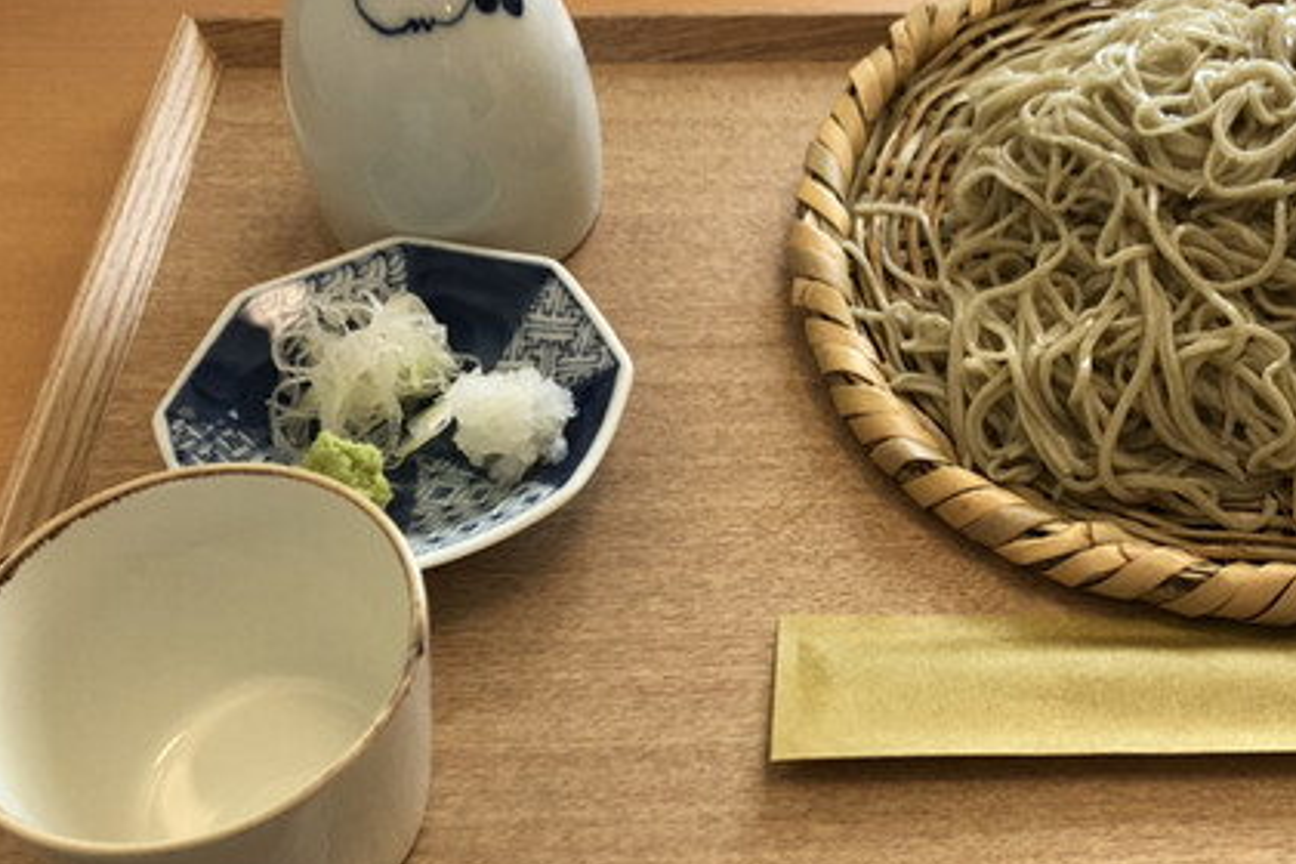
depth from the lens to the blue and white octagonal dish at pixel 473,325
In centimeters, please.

Approximately 54.5 cm.

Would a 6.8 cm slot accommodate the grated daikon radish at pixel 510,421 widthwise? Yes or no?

Yes

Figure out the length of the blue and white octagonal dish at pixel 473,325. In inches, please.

4.3 in or so.

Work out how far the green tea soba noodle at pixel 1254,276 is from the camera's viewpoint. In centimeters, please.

That's 54.5 cm.

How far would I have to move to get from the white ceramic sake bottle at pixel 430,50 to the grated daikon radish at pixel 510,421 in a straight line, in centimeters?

Roughly 9.5 cm in a straight line.

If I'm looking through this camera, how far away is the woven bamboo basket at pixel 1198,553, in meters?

The camera is 0.526 m from the woven bamboo basket at pixel 1198,553.

